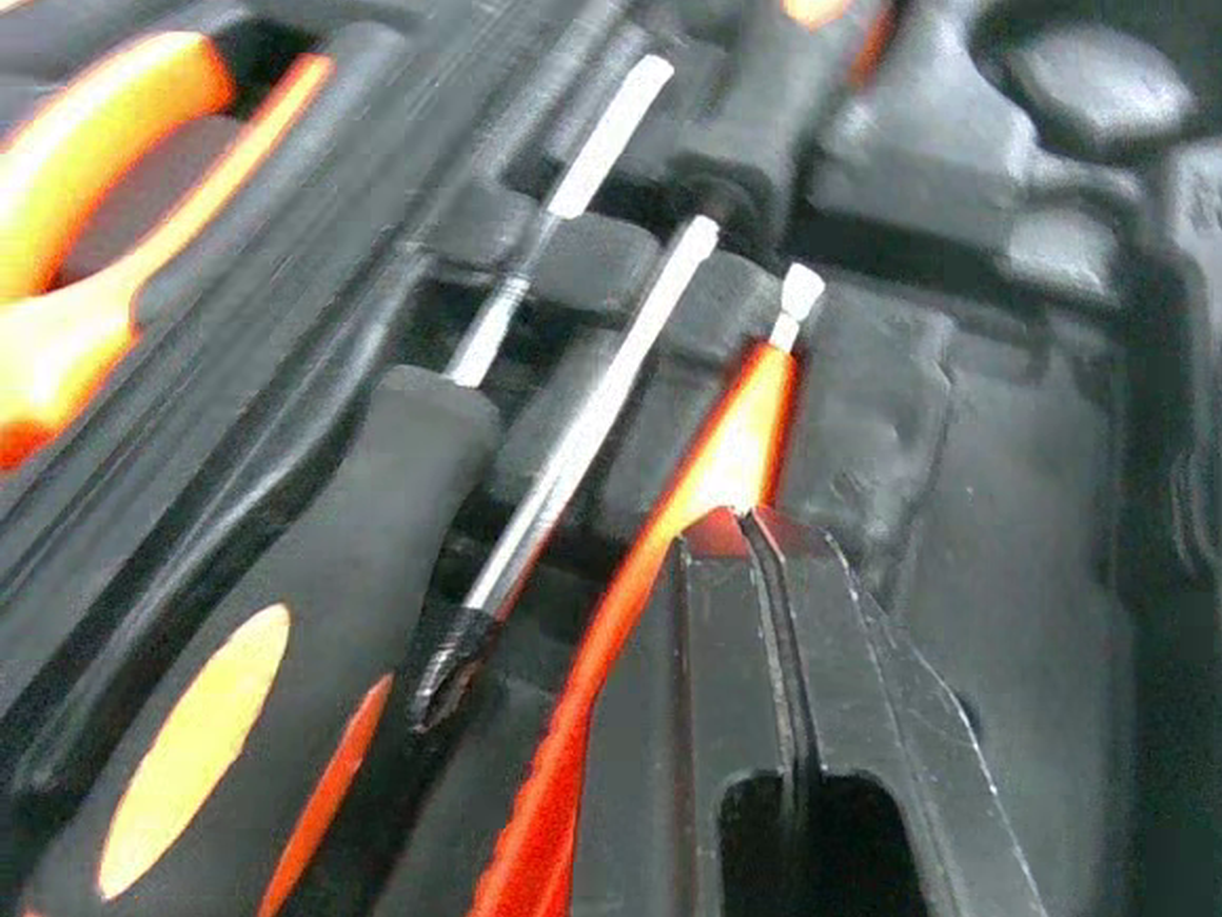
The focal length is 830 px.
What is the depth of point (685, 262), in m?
0.13
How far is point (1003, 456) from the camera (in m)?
0.13
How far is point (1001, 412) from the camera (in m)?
0.13
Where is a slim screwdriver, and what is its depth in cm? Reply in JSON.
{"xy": [180, 859], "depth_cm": 8.0}
